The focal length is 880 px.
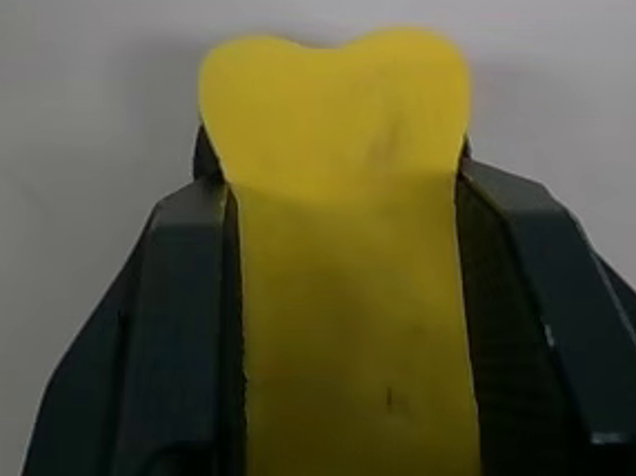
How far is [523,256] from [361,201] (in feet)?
0.080

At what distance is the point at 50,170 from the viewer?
11.4cm

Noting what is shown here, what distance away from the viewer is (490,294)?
0.082 m

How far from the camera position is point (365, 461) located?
0.285 feet

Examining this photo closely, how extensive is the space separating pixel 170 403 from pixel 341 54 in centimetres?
5.3

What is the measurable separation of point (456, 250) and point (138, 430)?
0.142 feet

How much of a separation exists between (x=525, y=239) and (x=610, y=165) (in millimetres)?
56

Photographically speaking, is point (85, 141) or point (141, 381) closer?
point (141, 381)

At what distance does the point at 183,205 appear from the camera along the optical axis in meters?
0.084

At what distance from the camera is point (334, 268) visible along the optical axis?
0.093m

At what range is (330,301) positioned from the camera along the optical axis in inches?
3.62

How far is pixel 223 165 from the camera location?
96 mm

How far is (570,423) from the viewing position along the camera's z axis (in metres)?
0.066

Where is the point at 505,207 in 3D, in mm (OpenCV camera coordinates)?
(17, -3, 80)

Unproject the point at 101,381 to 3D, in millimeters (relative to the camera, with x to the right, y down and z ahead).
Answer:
(-17, 11, 68)

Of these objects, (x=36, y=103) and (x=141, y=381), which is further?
(x=36, y=103)

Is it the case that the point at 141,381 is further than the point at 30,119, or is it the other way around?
the point at 30,119

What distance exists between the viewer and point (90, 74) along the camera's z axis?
120 millimetres

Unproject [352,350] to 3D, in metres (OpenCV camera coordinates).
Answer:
(0.003, 0.011, 0.091)

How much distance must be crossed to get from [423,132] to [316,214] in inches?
0.63
